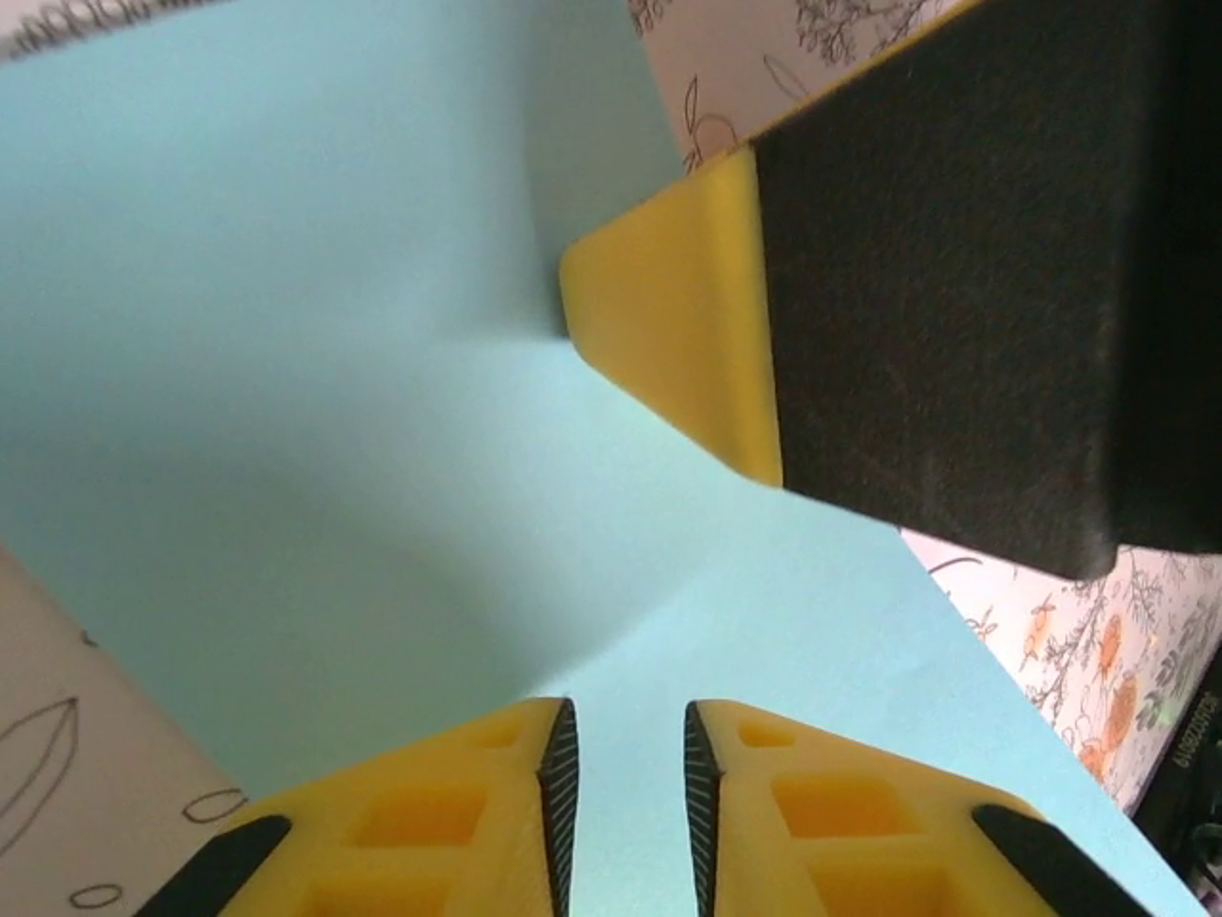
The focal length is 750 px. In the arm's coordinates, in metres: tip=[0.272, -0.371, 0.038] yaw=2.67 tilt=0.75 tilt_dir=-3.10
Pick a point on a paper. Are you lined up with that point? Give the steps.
Paper: pixel (287, 383)
Going straight down, the gripper lands at: (539, 680)
Gap right in the picture ≈ -0.034 m
Gap up in the picture ≈ 0.044 m
Picture right, in the arm's axes = (cos(yaw), sin(yaw)) = (cos(2.67), sin(2.67)) = (-0.891, 0.454)
Picture up, in the arm's axes = (-sin(yaw), cos(yaw)) = (-0.454, -0.891)
Move = gap right × picture right + gap up × picture up = -0.034 × (-0.891, 0.454) + 0.044 × (-0.454, -0.891) = (0.010, -0.055) m
Goal = tip + move = (0.272, -0.371) + (0.010, -0.055) = (0.282, -0.426) m
Distance to move = √(0.010² + (-0.055)²) = 0.056 m
Lined up (within 0.02 m)? 0.056 ≥ 0.02, so no
